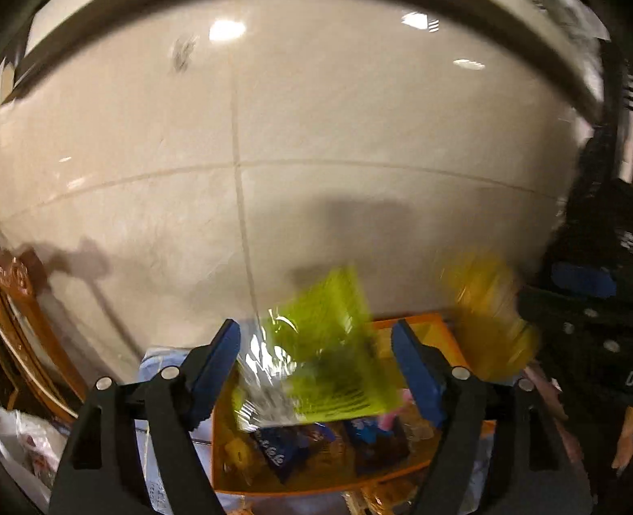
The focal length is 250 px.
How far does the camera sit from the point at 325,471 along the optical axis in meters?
0.234

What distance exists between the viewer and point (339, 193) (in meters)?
0.268

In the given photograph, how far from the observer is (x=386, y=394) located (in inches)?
4.13

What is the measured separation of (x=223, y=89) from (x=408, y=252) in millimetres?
299

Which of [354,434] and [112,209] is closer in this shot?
[112,209]

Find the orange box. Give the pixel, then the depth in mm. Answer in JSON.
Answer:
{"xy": [449, 337], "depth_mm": 320}

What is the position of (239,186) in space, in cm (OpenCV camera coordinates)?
(-8.2, -7.7, 25.1)

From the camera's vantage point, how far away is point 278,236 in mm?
291

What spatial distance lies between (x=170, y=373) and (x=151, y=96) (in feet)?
0.866

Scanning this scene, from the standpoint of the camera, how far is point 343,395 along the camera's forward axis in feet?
0.360

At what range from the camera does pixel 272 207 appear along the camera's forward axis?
0.269 metres

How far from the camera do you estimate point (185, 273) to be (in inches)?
12.05

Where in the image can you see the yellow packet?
[489, 312]

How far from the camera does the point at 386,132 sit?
0.232 meters

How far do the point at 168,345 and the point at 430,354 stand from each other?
18.42 inches

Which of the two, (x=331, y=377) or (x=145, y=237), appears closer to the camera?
(x=331, y=377)

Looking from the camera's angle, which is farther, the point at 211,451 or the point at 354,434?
the point at 354,434

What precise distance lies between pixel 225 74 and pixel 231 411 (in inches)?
14.91

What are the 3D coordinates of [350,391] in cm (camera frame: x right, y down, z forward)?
(1.7, 6.6, 10.9)
